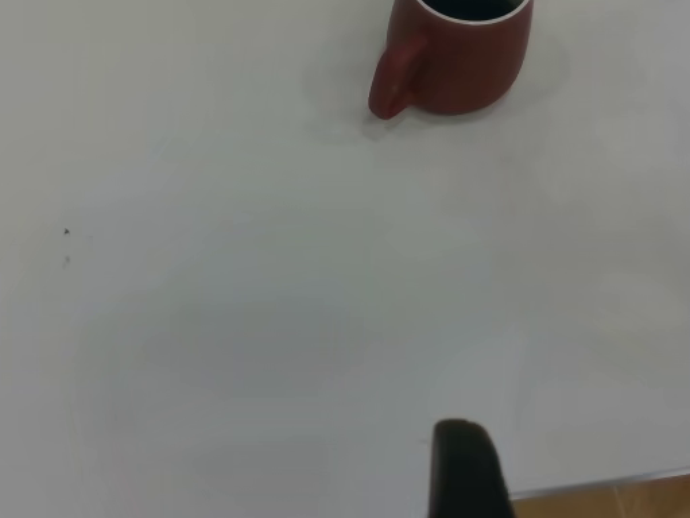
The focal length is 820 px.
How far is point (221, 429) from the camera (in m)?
0.487
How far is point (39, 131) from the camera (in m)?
0.566
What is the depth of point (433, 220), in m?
0.535
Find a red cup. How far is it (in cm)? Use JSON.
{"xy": [462, 38], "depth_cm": 49.3}
